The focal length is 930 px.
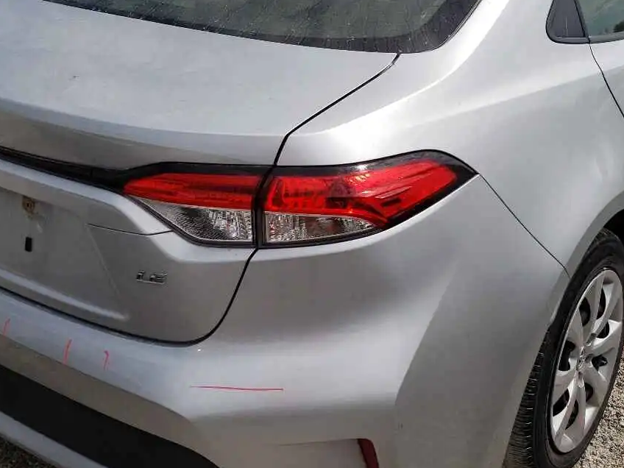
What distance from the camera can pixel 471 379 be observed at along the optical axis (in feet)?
6.36

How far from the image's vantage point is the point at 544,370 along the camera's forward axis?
217cm

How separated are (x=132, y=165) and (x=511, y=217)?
0.78m

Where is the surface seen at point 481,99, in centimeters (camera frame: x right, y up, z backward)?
(36, 28, -193)

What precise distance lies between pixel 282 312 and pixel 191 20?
80 cm

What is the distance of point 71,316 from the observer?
1927 millimetres

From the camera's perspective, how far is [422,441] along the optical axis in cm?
191

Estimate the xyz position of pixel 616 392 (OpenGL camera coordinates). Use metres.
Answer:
(0.97, -0.50, -2.97)

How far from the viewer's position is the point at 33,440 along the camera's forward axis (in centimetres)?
209

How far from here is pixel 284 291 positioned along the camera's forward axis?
68.5 inches

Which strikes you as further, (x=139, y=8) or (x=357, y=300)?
(x=139, y=8)

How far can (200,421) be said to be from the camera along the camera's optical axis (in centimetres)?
176

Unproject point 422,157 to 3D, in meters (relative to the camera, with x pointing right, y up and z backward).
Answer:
(0.21, 0.15, -1.79)

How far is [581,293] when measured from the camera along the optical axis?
7.33ft

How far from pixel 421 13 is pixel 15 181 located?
0.94 meters

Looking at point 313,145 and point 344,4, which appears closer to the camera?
point 313,145

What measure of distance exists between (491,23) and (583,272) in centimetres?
63

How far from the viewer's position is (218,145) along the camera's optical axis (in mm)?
1700

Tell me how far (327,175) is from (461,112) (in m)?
0.36

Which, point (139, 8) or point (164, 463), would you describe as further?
point (139, 8)

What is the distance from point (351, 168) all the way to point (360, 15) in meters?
0.54
